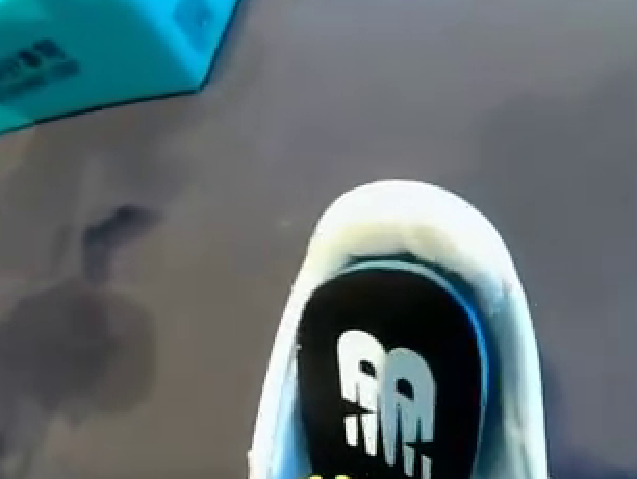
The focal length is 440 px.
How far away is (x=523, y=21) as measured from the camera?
25.4cm

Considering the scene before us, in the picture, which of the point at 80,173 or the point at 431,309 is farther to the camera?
the point at 80,173

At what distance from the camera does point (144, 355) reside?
0.239 metres

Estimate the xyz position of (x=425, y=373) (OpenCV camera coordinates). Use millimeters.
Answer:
(29, 36, 113)

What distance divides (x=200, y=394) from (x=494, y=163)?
204mm

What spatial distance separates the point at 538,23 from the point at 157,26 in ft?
0.807

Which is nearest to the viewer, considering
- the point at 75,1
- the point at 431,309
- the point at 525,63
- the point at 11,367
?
the point at 431,309

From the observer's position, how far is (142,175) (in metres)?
0.284

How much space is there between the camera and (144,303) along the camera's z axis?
9.85 inches

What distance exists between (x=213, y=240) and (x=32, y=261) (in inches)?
6.65

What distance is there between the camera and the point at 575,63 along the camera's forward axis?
0.769 ft

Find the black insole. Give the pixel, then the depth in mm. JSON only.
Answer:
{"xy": [392, 392], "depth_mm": 118}

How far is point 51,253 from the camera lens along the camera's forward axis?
0.947ft

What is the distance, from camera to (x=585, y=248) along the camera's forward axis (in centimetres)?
19.7

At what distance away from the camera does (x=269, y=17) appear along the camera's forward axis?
307 mm

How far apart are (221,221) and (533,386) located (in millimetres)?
194

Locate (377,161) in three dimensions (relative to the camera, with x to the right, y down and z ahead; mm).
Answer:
(33, -44, 241)

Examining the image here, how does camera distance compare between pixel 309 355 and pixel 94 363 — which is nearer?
pixel 309 355
